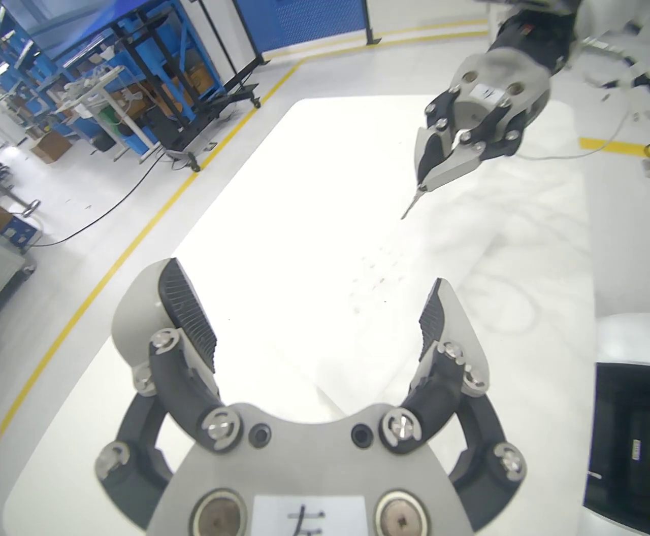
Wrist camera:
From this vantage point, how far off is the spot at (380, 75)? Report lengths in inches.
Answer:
Roughly 80.3 in.
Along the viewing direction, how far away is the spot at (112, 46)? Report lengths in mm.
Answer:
2035 mm or so.
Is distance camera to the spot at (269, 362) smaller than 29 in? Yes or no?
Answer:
Yes.
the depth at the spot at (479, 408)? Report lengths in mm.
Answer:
Close to 79 mm.
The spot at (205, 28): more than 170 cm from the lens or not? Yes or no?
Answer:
Yes.
